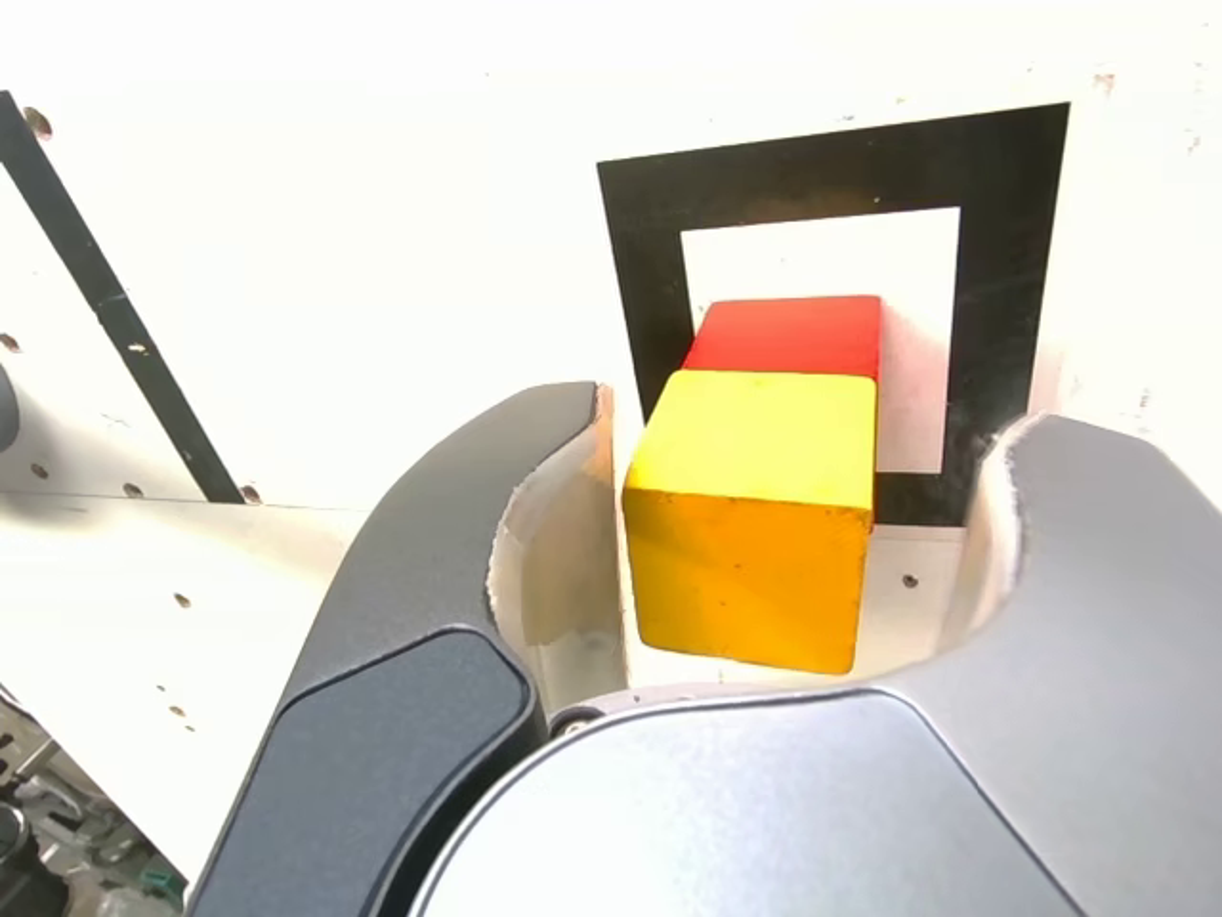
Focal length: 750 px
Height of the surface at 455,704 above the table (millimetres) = 139
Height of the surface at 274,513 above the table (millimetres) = 0
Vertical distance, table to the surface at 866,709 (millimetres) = 134
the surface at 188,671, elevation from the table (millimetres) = 0
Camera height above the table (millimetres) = 174
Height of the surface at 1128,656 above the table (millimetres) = 124
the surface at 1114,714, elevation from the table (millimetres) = 130
